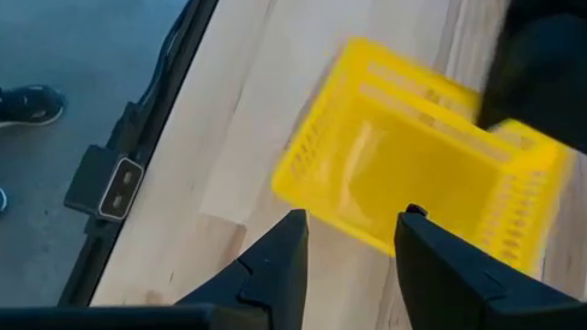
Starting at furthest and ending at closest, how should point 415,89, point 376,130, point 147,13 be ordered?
point 147,13
point 376,130
point 415,89

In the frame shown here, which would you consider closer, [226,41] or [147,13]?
[226,41]

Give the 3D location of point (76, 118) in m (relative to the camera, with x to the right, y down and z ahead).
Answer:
(-0.607, -0.132, 1.120)

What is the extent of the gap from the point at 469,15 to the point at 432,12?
1.61 inches

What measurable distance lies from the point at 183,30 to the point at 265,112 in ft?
0.34

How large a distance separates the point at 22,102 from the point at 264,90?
3.262ft

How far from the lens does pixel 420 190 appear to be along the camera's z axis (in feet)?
1.11

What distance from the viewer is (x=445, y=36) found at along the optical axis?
0.38 metres

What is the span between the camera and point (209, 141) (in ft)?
1.09

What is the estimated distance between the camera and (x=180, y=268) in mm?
310

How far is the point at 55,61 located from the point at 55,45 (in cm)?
5.3

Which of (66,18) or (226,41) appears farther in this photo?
(66,18)

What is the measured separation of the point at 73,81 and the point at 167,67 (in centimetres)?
96.4

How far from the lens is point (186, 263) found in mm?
311

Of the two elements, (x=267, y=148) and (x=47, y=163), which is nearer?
(x=267, y=148)

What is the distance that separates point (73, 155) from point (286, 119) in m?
0.96

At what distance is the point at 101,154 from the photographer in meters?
0.27

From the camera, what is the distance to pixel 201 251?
1.029 feet

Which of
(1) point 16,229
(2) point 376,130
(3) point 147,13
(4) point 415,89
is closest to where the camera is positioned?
(4) point 415,89

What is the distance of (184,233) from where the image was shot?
1.035ft

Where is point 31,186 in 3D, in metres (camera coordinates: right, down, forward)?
(-0.698, 0.057, 1.075)

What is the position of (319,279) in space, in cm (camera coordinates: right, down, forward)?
(2.2, 9.3, 31.8)

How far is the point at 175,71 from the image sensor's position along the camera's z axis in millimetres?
342
